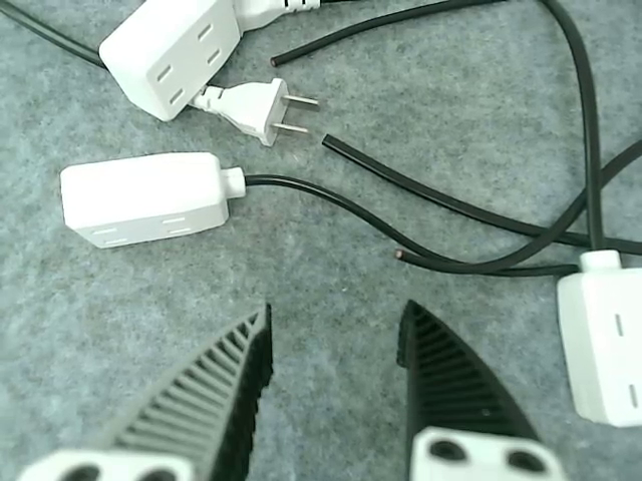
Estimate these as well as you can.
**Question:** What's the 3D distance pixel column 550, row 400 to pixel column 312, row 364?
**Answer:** About 0.085 m, straight-line.

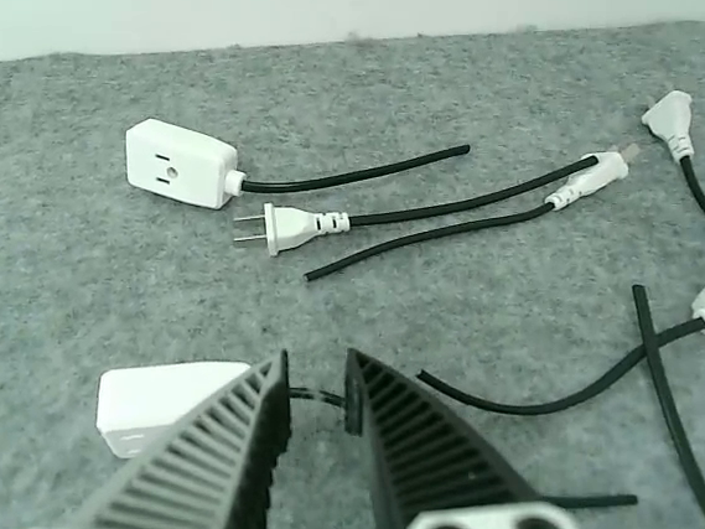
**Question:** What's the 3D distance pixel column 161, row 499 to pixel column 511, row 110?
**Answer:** About 0.310 m, straight-line.

